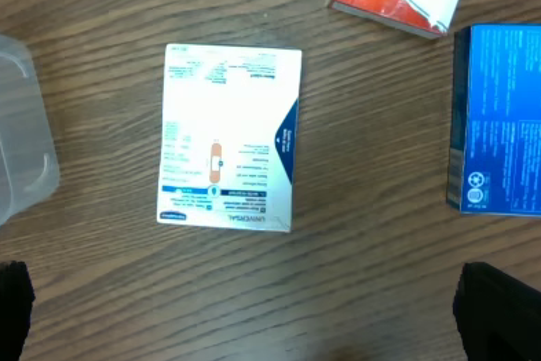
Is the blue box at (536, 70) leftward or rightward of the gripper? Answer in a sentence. Aligning the TCP with the blue box at (536, 70) requires a shift to the right.
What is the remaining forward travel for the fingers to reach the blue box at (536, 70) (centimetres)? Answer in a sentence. Looking down the gripper's axis, the fingertips are behind the blue box at (536, 70) by 17.5 centimetres.
